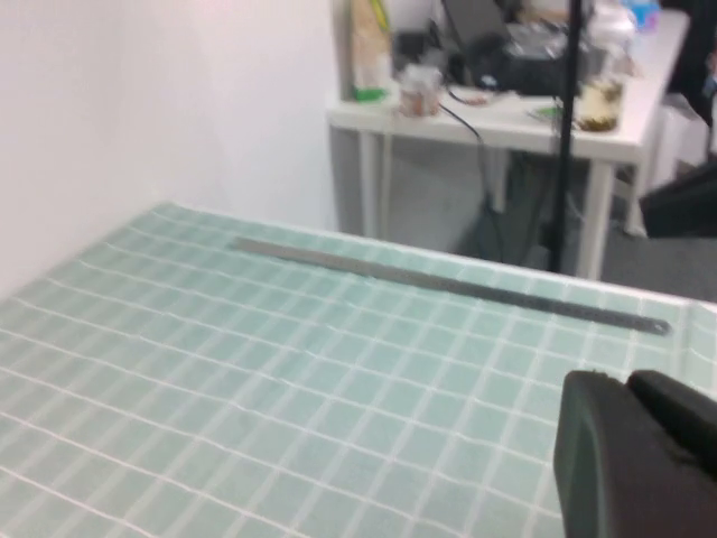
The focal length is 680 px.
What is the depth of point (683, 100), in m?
2.105
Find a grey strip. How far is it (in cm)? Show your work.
Pixel: (372, 269)
Endpoints: (235, 243), (670, 329)
Size in pixels = sqrt((670 - 235)^2 + (329 - 243)^2) = 443 px
Actual size ≈ 52.4 cm
Depth = focal length * actual size / size in pixels = 680 * 52.4 / 443 = 80.4 cm
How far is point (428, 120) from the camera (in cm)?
135.3
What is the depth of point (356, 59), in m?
1.416
